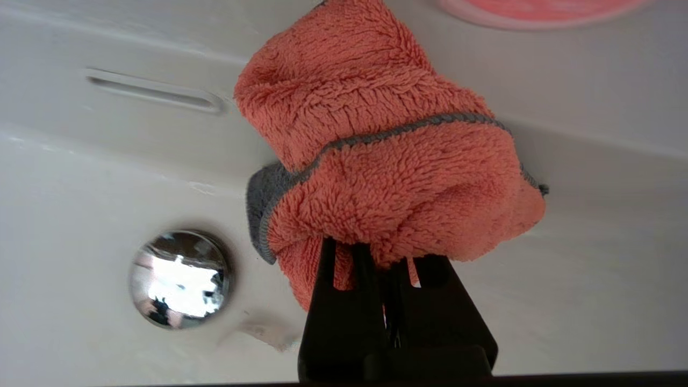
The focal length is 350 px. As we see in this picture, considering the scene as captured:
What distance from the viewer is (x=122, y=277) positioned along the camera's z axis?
0.275 m

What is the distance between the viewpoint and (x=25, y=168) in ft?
0.901

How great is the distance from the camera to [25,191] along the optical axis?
27.5 cm

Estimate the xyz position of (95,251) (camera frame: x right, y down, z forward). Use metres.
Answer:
(-0.202, 0.046, 0.276)

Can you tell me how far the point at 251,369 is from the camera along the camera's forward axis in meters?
0.267

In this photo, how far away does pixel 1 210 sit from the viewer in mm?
271

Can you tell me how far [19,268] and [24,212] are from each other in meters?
0.044

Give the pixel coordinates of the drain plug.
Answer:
(180,278)

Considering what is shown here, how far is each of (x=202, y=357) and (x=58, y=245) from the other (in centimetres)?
14.6

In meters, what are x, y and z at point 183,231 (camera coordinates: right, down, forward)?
(-0.129, 0.029, 0.272)

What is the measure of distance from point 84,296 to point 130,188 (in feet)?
0.305

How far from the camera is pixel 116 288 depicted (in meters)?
0.274

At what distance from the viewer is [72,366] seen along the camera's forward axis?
267 millimetres

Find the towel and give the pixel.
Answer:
[386, 177]

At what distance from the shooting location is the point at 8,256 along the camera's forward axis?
26.8 centimetres

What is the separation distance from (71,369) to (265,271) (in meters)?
0.169
